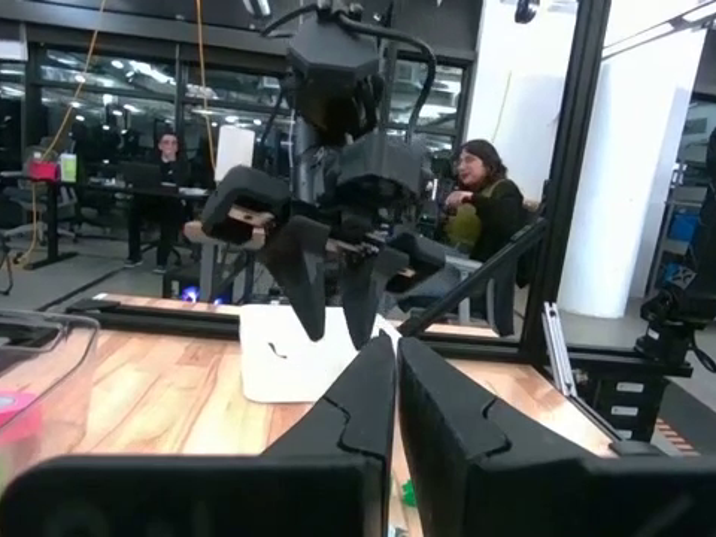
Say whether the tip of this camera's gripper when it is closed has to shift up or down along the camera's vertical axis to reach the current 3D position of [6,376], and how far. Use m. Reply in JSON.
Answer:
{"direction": "down", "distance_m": 0.095}

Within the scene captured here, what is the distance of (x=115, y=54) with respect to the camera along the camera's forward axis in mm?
3995

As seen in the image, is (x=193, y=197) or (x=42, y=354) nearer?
(x=42, y=354)

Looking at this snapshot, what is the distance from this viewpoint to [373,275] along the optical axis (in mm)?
358

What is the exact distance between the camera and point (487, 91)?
429.3cm

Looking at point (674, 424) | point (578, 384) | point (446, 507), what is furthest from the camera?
point (674, 424)

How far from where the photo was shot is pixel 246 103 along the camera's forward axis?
13.516 ft

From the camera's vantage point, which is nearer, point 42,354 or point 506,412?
point 506,412

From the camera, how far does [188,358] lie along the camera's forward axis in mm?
658

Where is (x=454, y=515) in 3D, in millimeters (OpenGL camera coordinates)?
(13, -34, -66)

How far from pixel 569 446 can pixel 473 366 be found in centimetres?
72.2

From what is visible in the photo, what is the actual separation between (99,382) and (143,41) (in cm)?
425.7

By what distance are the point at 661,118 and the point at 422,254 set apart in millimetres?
4660

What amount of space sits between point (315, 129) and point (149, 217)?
3848mm

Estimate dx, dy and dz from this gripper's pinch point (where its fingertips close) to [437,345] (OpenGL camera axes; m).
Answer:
(0.121, -0.106, -0.681)

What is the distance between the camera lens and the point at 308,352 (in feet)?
2.269

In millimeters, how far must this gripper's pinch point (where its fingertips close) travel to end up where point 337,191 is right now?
248

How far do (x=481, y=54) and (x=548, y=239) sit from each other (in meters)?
4.035

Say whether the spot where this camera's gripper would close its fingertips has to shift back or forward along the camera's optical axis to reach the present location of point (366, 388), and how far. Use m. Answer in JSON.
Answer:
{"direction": "back", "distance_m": 0.031}

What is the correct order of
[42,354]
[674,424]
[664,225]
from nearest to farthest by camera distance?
[42,354]
[674,424]
[664,225]

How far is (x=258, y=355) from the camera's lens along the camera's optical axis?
0.547 meters

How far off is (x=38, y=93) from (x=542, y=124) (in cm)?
431.5

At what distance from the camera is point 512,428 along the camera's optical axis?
6.5cm

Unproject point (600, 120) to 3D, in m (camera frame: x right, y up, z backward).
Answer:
(2.084, 1.277, -4.164)

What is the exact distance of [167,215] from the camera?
3.809 m

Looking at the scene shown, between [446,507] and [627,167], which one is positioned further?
[627,167]

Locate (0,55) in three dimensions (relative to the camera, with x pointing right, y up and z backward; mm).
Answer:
(-2942, 1750, -3911)
